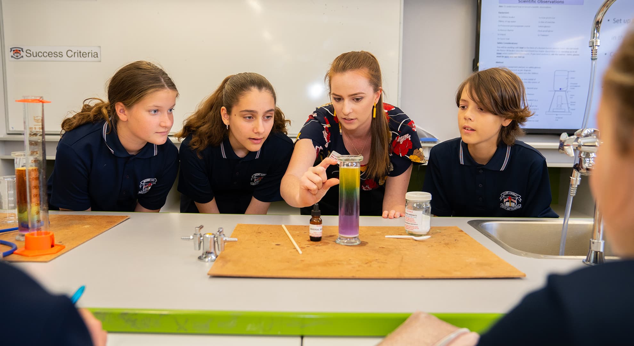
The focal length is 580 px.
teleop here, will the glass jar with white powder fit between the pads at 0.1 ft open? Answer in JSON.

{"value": false}

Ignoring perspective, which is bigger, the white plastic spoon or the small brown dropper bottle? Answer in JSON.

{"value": "white plastic spoon"}

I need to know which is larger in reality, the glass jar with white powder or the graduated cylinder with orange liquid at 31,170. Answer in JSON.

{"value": "graduated cylinder with orange liquid"}

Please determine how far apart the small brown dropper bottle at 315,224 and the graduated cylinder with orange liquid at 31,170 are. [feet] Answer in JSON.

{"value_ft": 2.1}

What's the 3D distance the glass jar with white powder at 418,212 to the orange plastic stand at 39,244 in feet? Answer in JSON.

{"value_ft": 2.9}

